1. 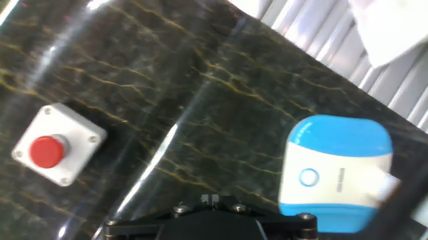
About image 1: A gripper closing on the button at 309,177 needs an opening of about 1.1 inches.
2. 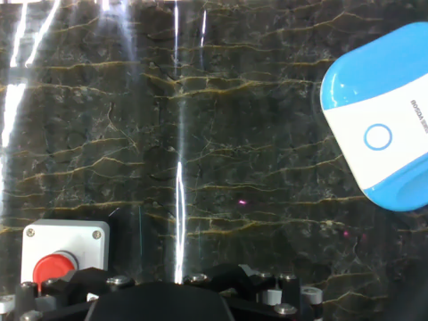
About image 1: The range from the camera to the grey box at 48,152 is 12.4 inches.
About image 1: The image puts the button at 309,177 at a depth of 16.7 inches.
